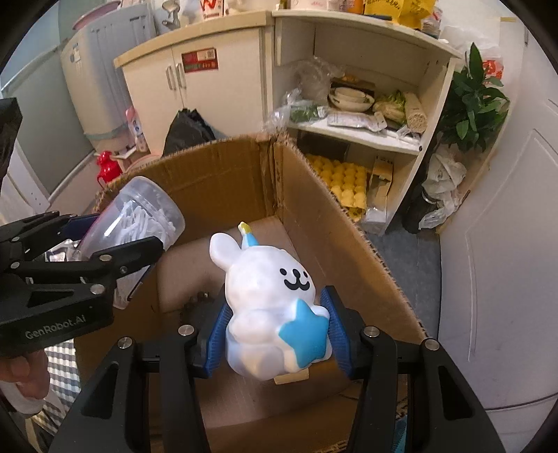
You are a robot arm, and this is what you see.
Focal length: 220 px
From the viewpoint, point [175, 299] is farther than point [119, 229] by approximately 14.9 centimetres.
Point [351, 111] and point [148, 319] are 78.6 centimetres apart.
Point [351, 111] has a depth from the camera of 62.8 centimetres.
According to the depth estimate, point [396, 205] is 74.7 centimetres from the camera.
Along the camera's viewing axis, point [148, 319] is 21.6 centimetres out.
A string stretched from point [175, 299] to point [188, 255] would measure 6.9 centimetres.
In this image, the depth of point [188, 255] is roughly 30.1 centimetres.
